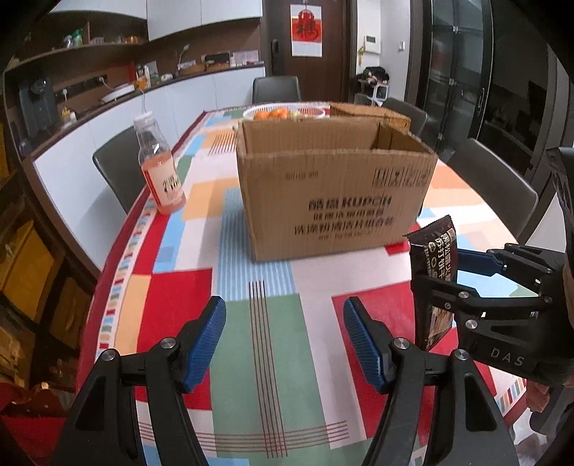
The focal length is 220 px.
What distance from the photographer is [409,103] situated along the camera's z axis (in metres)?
1.460

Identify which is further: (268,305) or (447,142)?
(447,142)

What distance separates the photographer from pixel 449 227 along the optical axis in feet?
0.456

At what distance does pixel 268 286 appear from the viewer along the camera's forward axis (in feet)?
0.887

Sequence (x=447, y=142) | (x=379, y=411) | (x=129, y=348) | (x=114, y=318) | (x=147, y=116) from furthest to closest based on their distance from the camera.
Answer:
1. (x=447, y=142)
2. (x=147, y=116)
3. (x=114, y=318)
4. (x=129, y=348)
5. (x=379, y=411)

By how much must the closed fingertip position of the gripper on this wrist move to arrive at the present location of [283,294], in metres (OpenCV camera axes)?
(-0.001, 0.026, 0.132)

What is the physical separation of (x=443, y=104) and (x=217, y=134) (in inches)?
68.67

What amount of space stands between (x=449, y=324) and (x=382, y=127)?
0.989 ft

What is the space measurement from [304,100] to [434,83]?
56.72 inches

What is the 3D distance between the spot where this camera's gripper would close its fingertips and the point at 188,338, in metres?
0.066

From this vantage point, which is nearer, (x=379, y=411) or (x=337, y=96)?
(x=379, y=411)

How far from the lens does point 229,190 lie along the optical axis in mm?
422

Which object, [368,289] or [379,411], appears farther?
[368,289]

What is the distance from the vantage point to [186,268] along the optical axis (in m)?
0.291

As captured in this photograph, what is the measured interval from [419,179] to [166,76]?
2221 mm

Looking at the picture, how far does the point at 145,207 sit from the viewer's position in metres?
0.397

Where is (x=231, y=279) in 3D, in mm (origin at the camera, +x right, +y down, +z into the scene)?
(-68, 46, 279)

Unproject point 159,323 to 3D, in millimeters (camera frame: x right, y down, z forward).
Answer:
(-156, 99, 232)

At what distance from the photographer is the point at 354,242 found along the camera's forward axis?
0.286 m

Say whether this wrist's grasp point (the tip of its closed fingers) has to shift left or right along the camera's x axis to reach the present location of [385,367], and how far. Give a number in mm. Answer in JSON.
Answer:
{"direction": "right", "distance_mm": 35}

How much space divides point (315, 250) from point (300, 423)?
0.209m

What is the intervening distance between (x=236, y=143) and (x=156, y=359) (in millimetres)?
206

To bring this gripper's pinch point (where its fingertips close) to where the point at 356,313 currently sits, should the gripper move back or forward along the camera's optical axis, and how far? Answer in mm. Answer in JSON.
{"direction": "back", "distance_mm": 39}

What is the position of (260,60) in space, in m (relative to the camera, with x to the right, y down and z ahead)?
(-0.225, -1.762, 1.566)

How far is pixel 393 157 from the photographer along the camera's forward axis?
196 mm

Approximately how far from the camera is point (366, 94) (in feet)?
5.837

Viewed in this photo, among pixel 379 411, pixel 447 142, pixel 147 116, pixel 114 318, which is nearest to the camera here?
pixel 379 411
